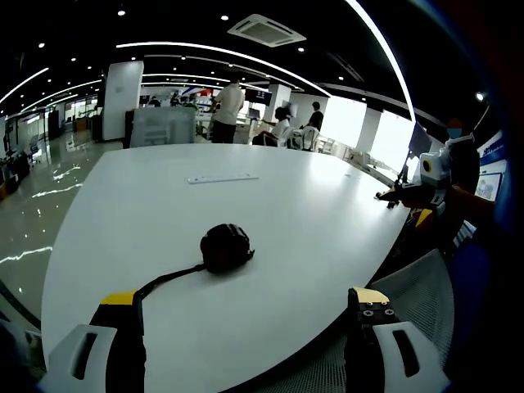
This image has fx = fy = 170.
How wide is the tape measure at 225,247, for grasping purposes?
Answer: approximately 9.0cm
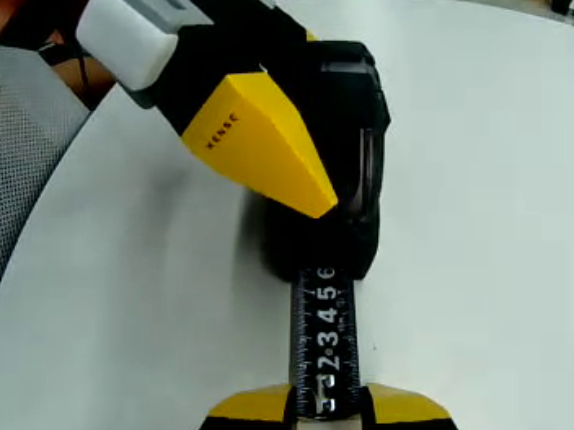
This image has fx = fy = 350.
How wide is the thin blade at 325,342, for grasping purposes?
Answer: approximately 2.3cm
